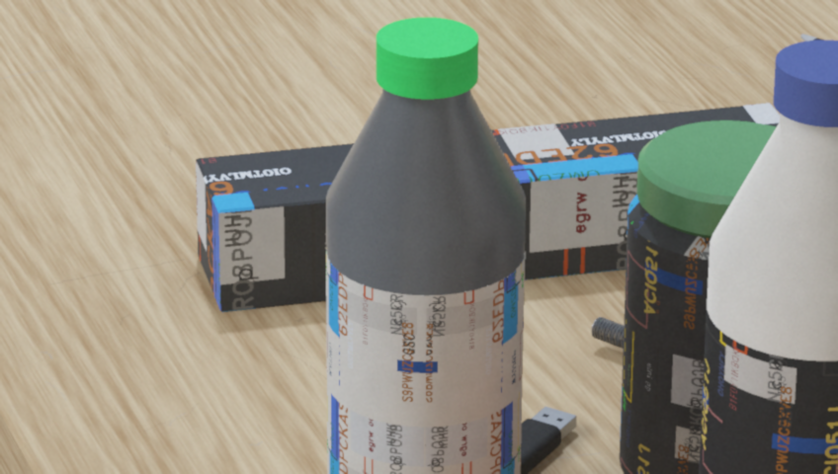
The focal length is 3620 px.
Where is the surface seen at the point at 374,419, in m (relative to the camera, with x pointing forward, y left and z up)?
(1.084, 0.013, -0.055)

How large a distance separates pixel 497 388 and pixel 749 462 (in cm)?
9.5

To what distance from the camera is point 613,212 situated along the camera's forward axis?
1.29 m

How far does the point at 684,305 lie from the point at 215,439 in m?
0.17

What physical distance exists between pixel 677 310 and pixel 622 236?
183 millimetres

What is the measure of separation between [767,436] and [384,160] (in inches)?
5.47

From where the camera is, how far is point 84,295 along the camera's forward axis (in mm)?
1280

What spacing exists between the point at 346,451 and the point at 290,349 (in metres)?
0.15

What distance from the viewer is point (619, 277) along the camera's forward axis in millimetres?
1295

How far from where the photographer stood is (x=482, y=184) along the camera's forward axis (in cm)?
105.9

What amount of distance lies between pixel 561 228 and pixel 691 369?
0.18 meters

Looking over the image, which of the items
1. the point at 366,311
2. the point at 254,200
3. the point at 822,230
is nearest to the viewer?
the point at 822,230

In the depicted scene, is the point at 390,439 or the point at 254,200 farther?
the point at 254,200

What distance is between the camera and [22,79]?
4.746 feet

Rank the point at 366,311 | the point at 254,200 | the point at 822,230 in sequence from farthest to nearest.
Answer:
the point at 254,200 > the point at 366,311 > the point at 822,230

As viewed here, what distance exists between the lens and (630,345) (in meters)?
1.14

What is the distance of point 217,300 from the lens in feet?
4.17

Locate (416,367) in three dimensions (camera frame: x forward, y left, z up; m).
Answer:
(1.071, 0.001, -0.039)

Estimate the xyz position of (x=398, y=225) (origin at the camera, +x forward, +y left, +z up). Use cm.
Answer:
(105.4, 0.6, 0.3)

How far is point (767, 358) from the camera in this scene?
3.303ft

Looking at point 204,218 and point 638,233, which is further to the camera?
point 204,218

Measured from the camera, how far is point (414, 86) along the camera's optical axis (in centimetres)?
104.7
